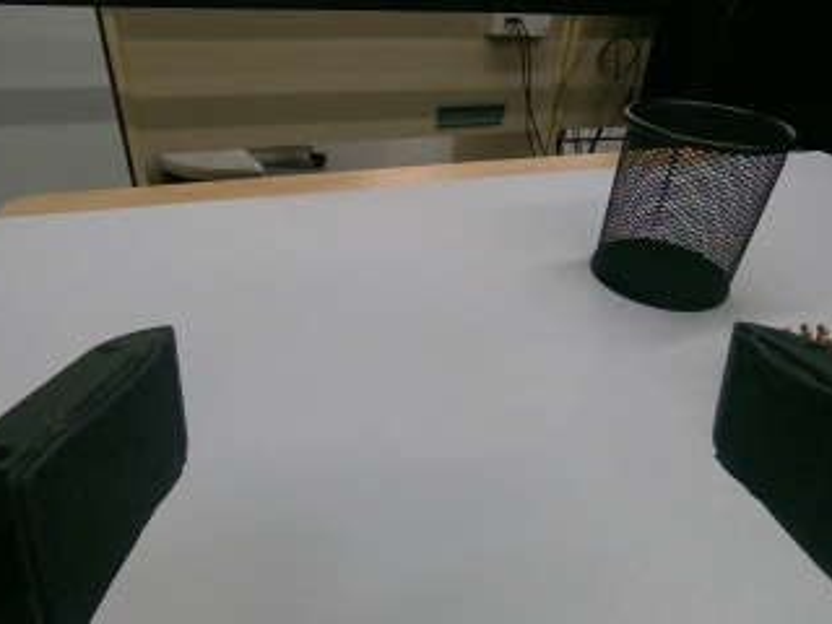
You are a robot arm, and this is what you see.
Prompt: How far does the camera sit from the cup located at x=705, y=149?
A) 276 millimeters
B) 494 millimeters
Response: A

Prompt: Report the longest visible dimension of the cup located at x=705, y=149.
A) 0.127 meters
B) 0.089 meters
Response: A

